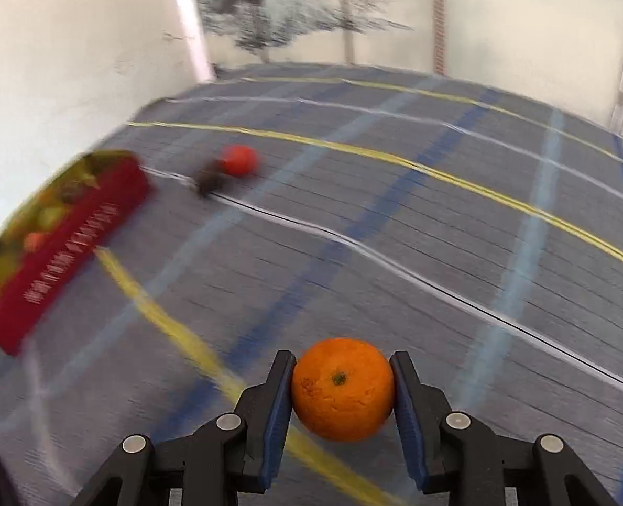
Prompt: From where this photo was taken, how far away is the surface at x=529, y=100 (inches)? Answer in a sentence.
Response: It's about 15 in away.

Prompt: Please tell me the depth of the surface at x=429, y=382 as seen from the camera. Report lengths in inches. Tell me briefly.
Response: Estimated at 5 in.

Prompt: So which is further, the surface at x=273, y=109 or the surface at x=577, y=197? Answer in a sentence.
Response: The surface at x=273, y=109 lies farther out.

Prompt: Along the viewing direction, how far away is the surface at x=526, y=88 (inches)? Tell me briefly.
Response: 24 in, roughly.

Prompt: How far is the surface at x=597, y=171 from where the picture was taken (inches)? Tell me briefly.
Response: About 9 in.

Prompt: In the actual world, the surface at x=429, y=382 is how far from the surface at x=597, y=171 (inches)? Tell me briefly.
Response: About 12 in apart.

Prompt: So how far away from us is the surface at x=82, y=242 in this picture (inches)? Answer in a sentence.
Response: I'd say 10 in.

